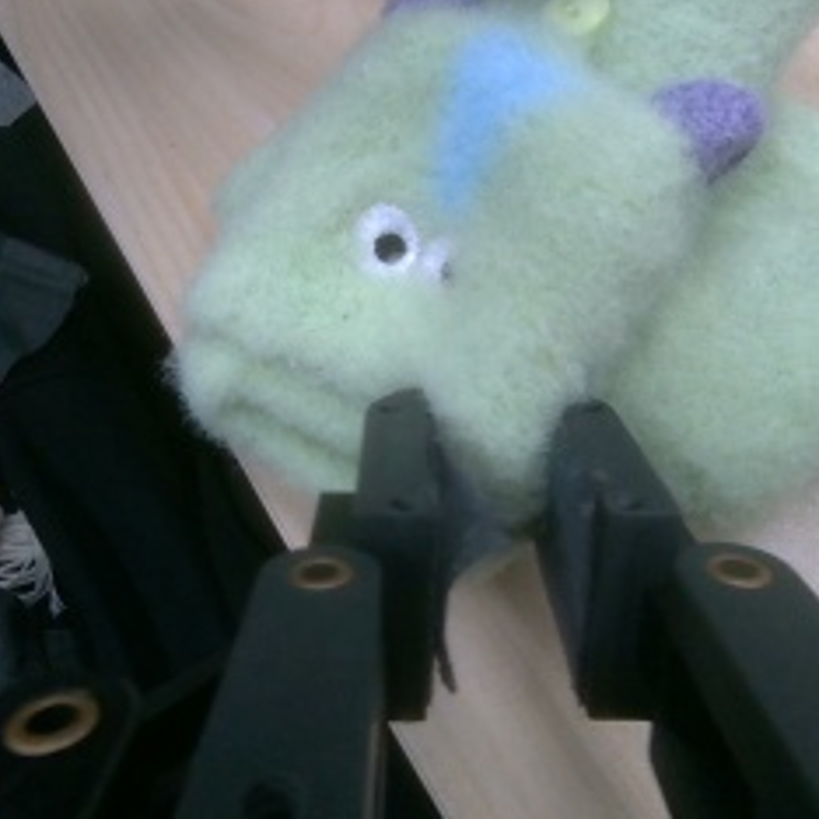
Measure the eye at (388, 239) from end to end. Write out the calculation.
Actual size ≈ 1.0 cm
Edge pixels: (388, 204), (388, 274)
Size in the image = 274 − 204 = 70 px
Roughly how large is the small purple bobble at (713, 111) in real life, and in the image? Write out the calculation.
Actual size ≈ 1.3 cm
Edge pixels: (691, 81), (744, 155)
Size in the image = √((744 − 691)² + (155 − 81)²) = 91 px
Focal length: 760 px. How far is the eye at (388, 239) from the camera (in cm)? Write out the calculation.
Depth = focal length × actual size ÷ size in the image = 760 × 1.0 ÷ 70 = 10.9 cm
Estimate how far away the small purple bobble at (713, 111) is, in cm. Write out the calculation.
Depth = focal length × actual size ÷ size in the image = 760 × 1.3 ÷ 91 = 10.9 cm
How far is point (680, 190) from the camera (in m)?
0.10
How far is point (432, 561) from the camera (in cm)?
7.2
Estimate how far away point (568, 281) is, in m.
0.10
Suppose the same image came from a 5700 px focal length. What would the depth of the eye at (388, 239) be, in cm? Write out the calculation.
Depth = focal length × actual size ÷ size in the image = 5700 × 1.0 ÷ 70 = 81.4 cm
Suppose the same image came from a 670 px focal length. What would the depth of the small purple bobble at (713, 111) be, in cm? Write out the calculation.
Depth = focal length × actual size ÷ size in the image = 670 × 1.3 ÷ 91 = 9.6 cm
